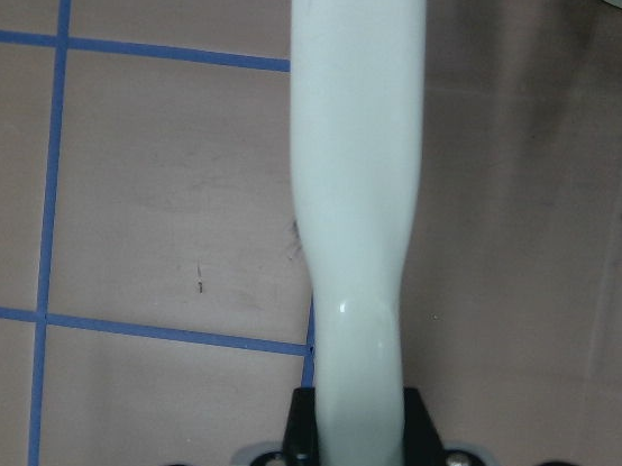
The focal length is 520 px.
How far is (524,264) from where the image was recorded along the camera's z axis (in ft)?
1.433

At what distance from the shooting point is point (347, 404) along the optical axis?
0.133 metres

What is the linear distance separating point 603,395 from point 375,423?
1.311 feet

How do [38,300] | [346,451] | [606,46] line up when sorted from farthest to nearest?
[38,300], [606,46], [346,451]

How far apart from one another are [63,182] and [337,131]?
1.266 ft

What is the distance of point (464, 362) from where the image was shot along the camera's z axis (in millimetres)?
447

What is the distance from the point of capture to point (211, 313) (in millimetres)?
458

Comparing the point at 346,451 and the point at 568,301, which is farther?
the point at 568,301

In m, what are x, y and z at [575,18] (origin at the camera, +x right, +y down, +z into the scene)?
(0.215, -0.175, 0.418)

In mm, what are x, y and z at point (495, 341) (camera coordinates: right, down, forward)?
(158, 93, 444)

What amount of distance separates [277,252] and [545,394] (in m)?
0.261

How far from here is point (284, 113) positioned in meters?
0.439

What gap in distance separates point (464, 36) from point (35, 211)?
39.5 centimetres

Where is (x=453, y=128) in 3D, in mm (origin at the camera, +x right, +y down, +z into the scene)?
(118, -87, 431)

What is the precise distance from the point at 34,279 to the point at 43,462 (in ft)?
0.555

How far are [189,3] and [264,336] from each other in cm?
28.9

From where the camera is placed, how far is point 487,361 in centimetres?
44.6

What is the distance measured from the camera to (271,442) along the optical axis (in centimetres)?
46.4

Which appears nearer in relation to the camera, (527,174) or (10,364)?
(527,174)

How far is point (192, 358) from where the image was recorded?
46.2 cm

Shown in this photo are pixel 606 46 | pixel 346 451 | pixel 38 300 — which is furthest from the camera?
pixel 38 300

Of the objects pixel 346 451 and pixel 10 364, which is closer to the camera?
pixel 346 451

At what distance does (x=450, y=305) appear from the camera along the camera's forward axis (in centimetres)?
44.4
